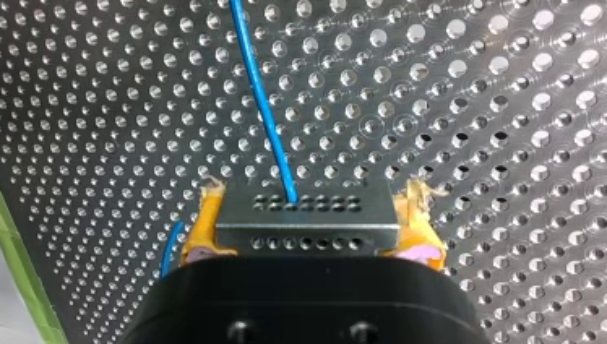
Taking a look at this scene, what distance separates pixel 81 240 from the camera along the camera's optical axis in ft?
1.46

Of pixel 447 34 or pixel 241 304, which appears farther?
pixel 447 34

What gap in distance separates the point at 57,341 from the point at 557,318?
1.661 feet

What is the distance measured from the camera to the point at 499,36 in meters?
0.24

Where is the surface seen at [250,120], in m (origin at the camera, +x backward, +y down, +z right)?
(-0.322, -0.034, -0.035)

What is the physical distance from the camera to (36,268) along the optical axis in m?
0.49

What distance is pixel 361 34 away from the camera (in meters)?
0.27

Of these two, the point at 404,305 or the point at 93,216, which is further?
the point at 93,216

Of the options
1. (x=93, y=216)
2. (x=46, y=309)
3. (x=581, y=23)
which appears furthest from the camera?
(x=46, y=309)

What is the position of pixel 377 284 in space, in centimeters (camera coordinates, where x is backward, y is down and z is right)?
(-8.6, 2.0, 1.3)

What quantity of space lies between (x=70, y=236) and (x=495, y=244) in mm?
365

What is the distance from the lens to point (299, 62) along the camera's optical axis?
291 millimetres

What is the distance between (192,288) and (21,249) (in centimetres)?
48.0

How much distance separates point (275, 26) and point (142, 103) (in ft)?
0.40

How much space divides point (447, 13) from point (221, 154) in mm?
176

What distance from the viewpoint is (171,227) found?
1.293 ft

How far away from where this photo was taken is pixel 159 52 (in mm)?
323

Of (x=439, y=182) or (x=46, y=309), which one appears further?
(x=46, y=309)

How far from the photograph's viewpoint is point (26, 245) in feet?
1.57

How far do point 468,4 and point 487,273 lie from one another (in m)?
0.17

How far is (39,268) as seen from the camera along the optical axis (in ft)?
1.61

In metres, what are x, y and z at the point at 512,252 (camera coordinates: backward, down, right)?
(-0.293, 0.048, 0.126)

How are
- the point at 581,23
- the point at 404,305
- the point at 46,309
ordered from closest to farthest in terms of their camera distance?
the point at 404,305, the point at 581,23, the point at 46,309
